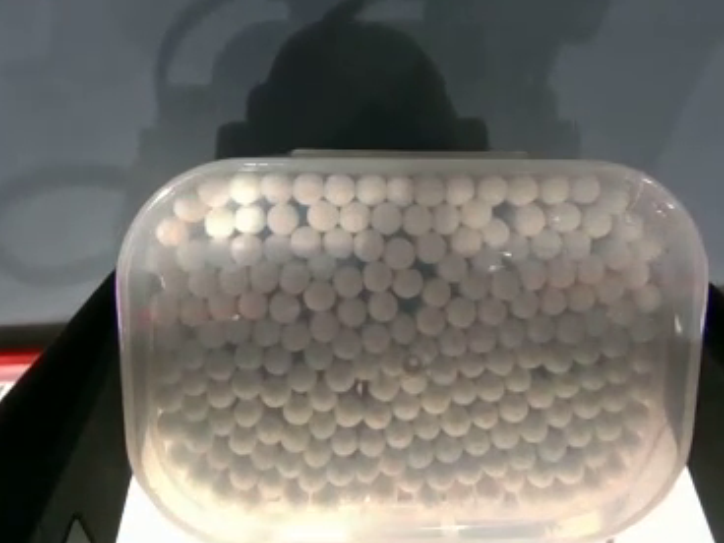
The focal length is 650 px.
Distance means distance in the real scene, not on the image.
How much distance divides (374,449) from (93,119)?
5.01 inches

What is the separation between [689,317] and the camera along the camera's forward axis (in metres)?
0.11

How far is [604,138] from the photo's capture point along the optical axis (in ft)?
0.62

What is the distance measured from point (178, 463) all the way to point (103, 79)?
0.388 ft

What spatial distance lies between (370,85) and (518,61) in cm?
4.2

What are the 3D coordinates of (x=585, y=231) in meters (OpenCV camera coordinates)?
(0.038, -0.007, 0.111)

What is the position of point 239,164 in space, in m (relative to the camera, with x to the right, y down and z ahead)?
(-0.020, -0.017, 0.107)

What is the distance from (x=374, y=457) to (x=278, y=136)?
10.5 centimetres

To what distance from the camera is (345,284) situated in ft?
0.36

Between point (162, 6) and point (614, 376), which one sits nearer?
point (614, 376)

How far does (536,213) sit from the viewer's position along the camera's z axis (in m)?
0.11

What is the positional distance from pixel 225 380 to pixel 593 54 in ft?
0.46

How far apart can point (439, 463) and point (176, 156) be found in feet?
0.39

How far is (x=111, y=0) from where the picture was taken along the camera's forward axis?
17.8 centimetres

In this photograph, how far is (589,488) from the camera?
11.1 centimetres

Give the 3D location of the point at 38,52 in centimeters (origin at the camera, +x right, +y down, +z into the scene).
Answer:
(-9.0, -6.0, 17.9)

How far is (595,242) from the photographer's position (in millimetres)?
111

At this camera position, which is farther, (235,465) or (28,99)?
(28,99)

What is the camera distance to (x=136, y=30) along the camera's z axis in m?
0.18

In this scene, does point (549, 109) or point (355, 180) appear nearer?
point (355, 180)

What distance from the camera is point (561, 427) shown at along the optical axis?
11.5 cm
